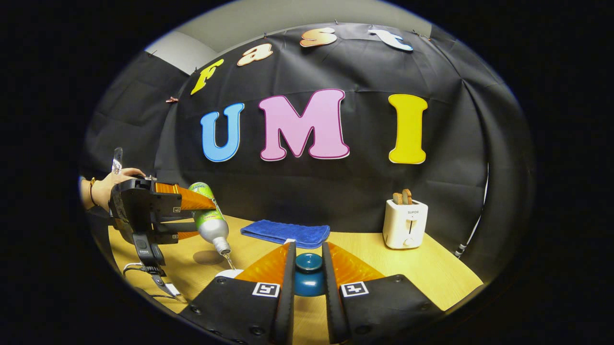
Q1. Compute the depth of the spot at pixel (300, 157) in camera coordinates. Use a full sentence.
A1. Relative to the camera, the spot at pixel (300, 157) sits at a depth of 0.609 metres.

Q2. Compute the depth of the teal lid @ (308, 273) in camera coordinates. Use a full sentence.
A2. Relative to the camera, the teal lid @ (308, 273) sits at a depth of 0.095 metres.

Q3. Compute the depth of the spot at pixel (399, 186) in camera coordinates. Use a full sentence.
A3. Relative to the camera, the spot at pixel (399, 186) sits at a depth of 0.508 metres.

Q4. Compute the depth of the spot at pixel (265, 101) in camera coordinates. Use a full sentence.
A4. Relative to the camera, the spot at pixel (265, 101) sits at a depth of 0.627 metres.

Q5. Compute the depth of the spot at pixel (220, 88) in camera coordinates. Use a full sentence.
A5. Relative to the camera, the spot at pixel (220, 88) sits at a depth of 0.723 metres.

